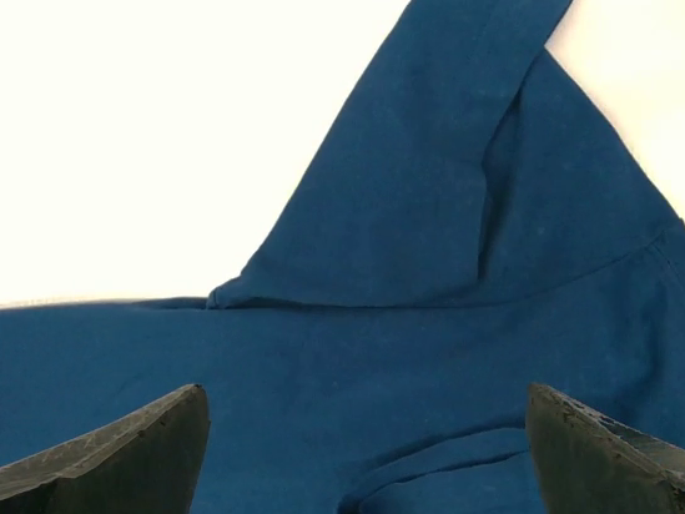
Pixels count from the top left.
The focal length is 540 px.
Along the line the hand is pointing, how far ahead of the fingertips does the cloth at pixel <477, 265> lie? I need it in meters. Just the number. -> 0.094
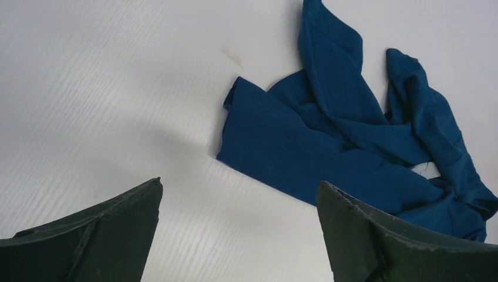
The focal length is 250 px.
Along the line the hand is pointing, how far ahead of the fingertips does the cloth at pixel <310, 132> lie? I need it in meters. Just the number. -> 0.116
